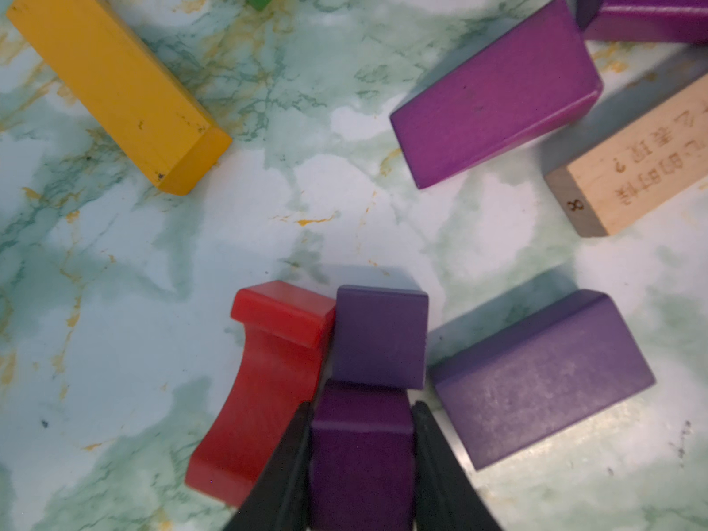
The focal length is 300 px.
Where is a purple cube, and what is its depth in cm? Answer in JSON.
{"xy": [559, 366], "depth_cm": 9.3}
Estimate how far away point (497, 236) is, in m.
0.11
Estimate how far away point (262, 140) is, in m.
0.12
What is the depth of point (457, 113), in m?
0.10
